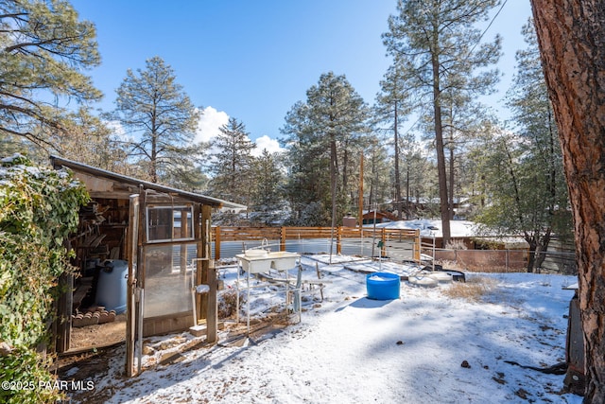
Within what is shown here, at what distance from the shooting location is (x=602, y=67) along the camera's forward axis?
4.06 feet

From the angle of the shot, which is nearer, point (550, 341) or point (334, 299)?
point (550, 341)

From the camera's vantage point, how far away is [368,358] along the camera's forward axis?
3.31m

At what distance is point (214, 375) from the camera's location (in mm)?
3080

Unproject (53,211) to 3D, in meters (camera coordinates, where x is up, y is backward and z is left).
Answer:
(-0.10, -2.78, 2.57)

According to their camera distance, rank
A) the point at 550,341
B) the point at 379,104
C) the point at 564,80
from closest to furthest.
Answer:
the point at 564,80 → the point at 550,341 → the point at 379,104

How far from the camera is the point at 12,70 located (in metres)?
6.64

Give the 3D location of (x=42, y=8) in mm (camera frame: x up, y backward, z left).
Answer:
(4737, -6578, 6366)

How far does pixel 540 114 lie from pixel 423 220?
10.2 m

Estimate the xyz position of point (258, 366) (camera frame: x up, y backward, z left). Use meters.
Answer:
(-1.96, -3.20, 0.52)

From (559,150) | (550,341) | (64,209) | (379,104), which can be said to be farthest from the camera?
(379,104)

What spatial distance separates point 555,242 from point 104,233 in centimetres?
1642

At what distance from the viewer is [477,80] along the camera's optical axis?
1022cm

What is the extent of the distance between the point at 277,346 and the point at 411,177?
32888mm

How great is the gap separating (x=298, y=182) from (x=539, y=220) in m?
13.9

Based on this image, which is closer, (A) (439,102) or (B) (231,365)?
(B) (231,365)

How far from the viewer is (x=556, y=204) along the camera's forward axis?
31.8 feet

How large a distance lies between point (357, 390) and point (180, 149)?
52.7 ft

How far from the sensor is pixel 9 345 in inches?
78.9

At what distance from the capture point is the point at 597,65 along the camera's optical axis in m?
1.25

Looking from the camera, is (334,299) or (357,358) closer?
(357,358)

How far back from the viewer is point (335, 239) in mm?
12852

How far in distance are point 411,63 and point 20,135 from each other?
13.3 m
